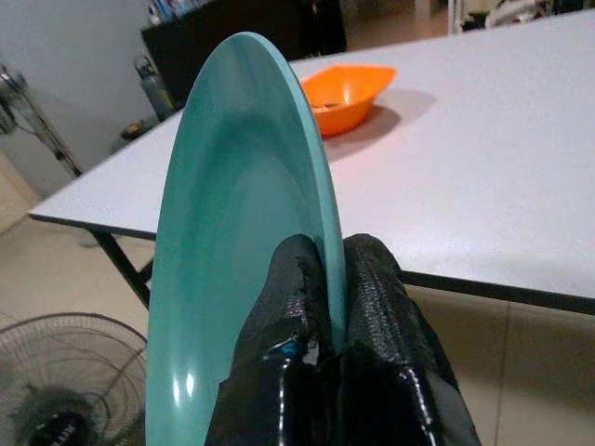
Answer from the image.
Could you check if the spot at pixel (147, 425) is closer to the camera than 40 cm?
Yep
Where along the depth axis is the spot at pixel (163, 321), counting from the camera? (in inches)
Approximately 8.5 in
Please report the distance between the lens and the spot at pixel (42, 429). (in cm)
Approximately 69.4 cm
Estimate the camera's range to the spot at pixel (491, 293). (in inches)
Approximately 10.6 in
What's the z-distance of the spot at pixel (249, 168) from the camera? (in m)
Approximately 0.165 m
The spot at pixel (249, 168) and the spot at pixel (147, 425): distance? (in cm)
Approximately 14.6 cm
